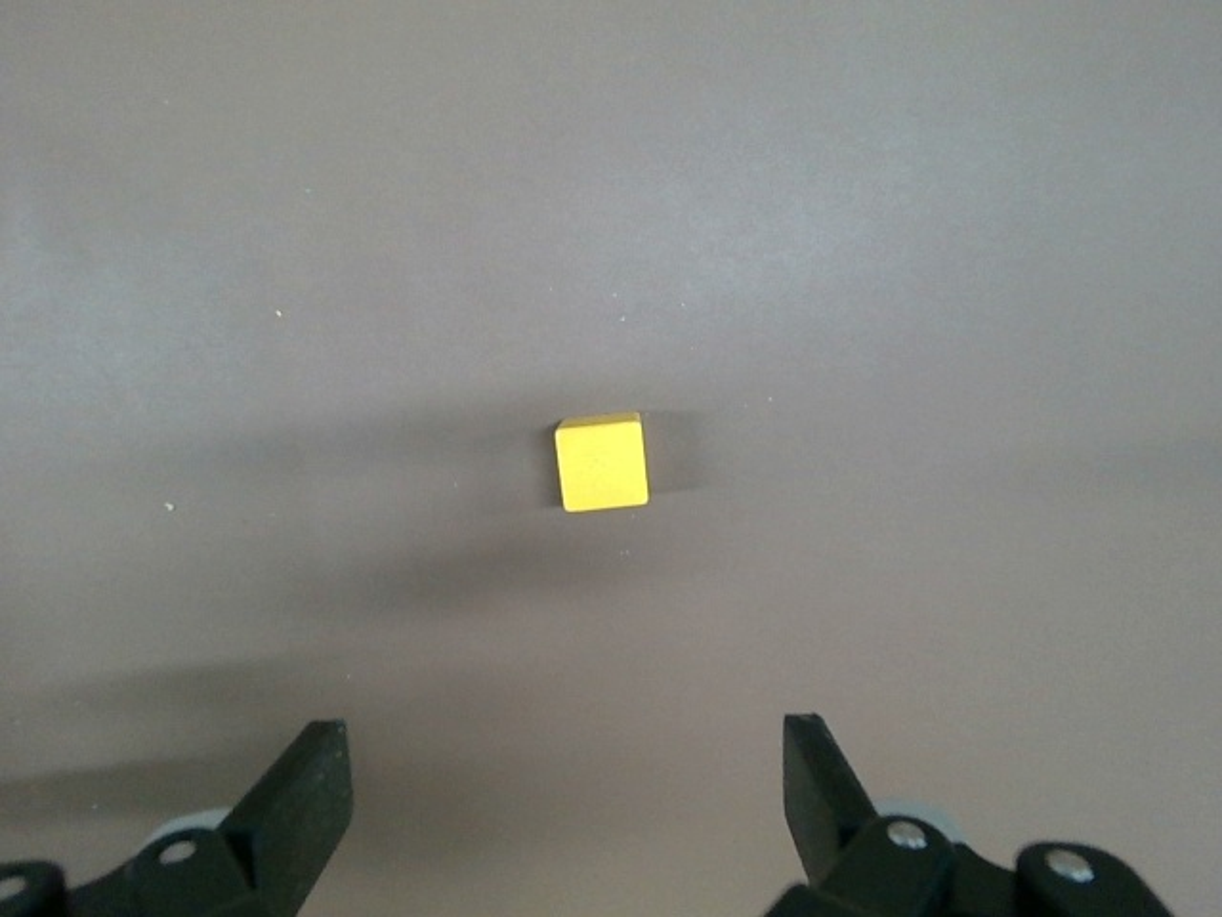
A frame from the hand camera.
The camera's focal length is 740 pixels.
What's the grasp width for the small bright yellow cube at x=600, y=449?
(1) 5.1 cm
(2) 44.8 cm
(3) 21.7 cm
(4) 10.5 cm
1

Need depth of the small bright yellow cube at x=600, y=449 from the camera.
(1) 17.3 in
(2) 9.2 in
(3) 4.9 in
1

